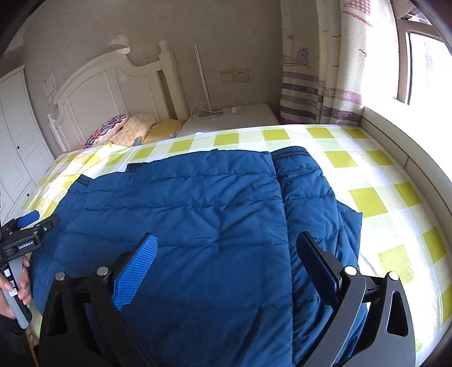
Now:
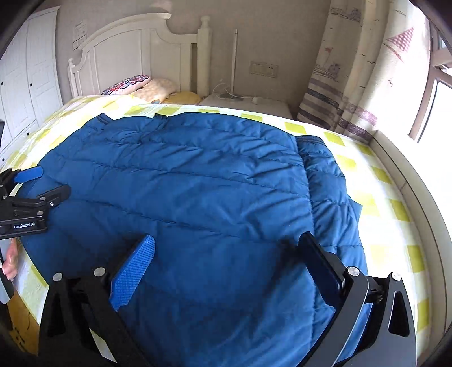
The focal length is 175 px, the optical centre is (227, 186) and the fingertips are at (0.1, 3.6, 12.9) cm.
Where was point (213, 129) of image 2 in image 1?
[177, 178]
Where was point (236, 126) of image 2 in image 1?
[201, 165]
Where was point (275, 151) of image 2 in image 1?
[245, 188]
